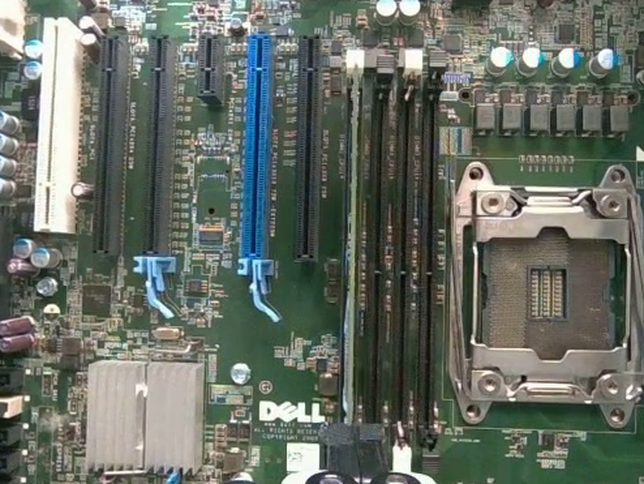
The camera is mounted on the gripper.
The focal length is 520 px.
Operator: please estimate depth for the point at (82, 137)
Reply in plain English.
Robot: Around 218 millimetres.
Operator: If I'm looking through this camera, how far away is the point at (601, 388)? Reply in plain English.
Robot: Its depth is about 195 millimetres.
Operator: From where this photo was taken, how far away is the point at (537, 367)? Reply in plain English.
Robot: Roughly 197 millimetres.
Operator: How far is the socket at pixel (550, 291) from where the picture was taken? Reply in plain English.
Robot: The depth is 202 millimetres.
